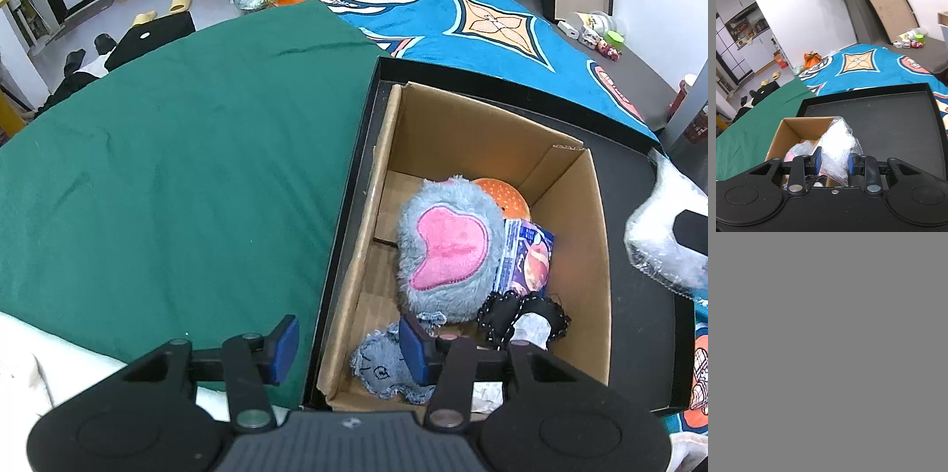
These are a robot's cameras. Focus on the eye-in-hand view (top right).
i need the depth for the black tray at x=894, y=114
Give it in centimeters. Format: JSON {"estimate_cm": 31.2}
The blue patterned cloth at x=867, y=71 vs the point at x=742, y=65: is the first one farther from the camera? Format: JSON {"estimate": false}
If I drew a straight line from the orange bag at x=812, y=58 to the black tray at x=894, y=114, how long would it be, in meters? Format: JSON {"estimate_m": 1.194}
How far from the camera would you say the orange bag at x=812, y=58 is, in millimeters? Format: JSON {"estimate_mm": 1284}
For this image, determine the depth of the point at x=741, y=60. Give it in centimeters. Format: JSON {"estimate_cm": 229.6}
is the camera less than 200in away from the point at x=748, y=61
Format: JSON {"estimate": true}
